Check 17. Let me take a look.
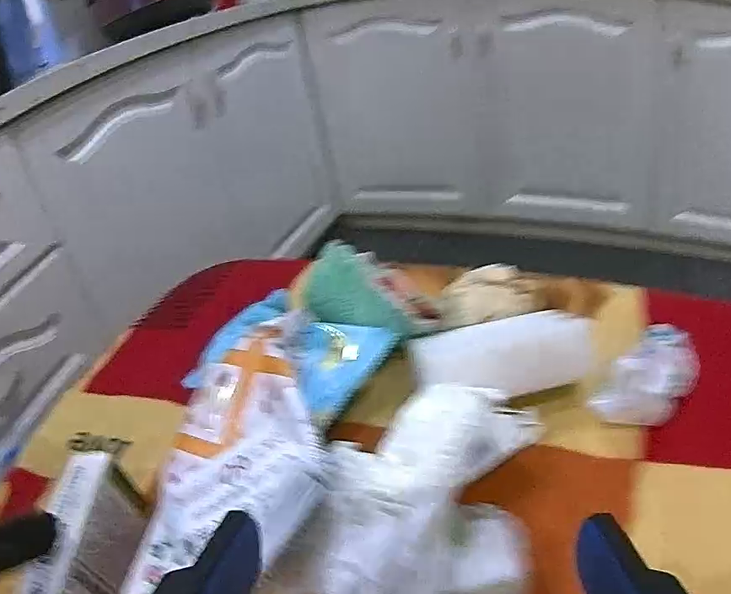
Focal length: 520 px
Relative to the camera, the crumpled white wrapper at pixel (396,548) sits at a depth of 0.15 meters.
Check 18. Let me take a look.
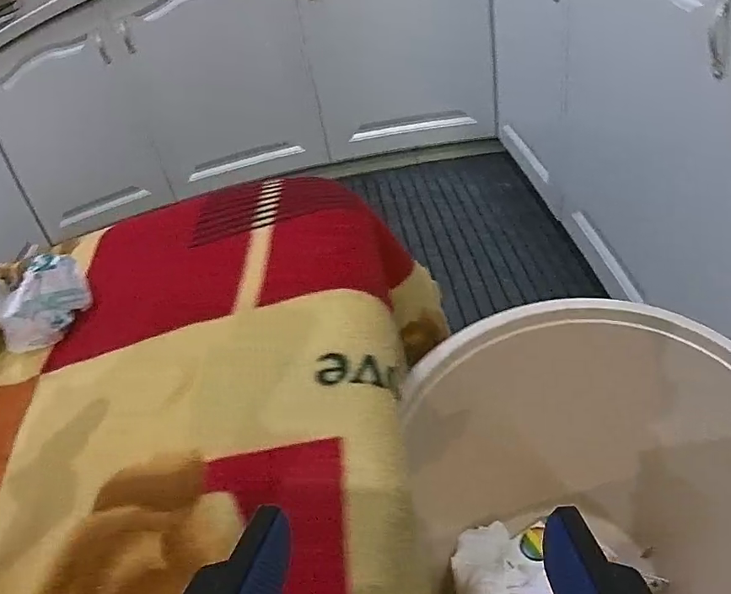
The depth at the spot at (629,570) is 0.08 meters.
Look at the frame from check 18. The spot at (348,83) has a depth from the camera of 1.28 meters.
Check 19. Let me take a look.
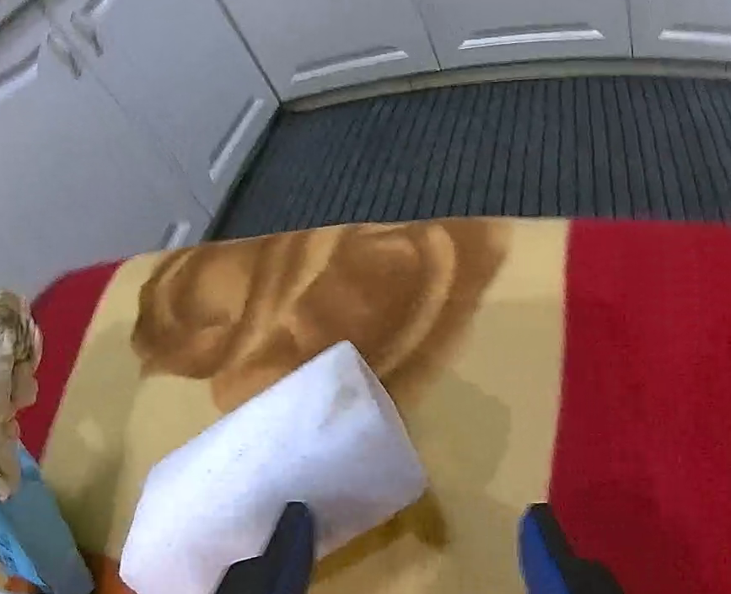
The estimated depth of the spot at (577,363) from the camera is 0.16 meters.
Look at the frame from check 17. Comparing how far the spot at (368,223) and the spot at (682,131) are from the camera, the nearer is the spot at (682,131).
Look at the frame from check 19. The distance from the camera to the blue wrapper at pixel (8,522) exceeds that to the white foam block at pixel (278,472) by 0.03 meters.
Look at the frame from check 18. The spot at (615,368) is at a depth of 0.33 meters.
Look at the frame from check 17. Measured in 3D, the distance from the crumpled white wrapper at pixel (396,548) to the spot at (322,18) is 1.41 meters.
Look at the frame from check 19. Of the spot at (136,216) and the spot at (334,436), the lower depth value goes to the spot at (334,436).
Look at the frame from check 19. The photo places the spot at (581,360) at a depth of 0.16 meters.
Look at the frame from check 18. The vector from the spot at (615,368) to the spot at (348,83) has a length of 1.16 meters.
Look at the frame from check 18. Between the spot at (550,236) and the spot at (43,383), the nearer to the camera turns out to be the spot at (43,383).
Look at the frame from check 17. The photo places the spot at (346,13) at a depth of 1.24 meters.
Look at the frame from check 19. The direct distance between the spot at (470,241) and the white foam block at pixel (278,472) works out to 0.13 meters.
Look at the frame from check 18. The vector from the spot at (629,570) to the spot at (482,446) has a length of 0.29 meters.
